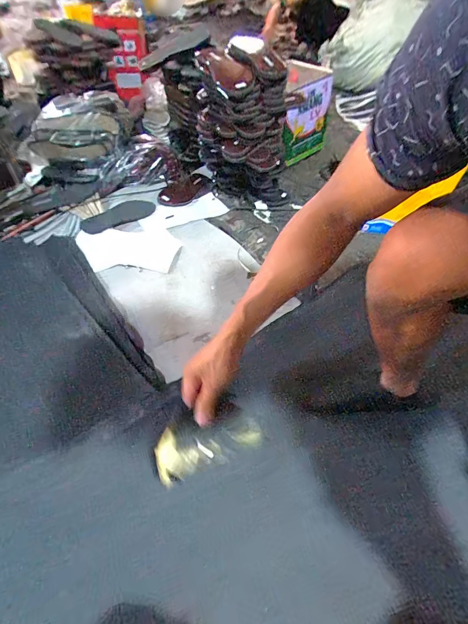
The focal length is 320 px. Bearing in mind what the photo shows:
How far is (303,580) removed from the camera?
19.97 inches

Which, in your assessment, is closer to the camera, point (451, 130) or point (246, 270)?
point (451, 130)

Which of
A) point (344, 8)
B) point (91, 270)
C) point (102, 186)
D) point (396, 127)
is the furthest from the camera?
point (344, 8)

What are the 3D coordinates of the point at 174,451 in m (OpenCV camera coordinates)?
(-0.084, 0.198, 0.455)

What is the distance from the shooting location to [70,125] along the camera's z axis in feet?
3.416

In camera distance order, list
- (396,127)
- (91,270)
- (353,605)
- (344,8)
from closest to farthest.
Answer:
(396,127) < (353,605) < (91,270) < (344,8)

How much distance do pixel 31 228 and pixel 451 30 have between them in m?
1.082

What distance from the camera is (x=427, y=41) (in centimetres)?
20.6

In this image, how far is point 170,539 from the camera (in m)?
0.521

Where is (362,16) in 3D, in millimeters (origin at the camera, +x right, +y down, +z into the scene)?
(559, -1287, 1397)

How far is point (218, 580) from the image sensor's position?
499mm

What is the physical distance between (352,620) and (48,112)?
1.512 m

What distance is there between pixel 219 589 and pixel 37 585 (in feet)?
0.875

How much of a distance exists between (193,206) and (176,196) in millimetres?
88

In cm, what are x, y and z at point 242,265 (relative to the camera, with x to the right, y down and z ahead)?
(2.3, -12.6, 87.8)

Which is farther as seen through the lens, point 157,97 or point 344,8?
point 344,8

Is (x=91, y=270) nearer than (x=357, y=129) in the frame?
Yes

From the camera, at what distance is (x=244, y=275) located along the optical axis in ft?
2.784

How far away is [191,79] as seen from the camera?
110.9 centimetres

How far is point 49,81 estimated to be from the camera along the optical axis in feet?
4.255

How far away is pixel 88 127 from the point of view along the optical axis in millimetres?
1038

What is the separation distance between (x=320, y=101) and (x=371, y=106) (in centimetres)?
45.4

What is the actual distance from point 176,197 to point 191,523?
0.938m
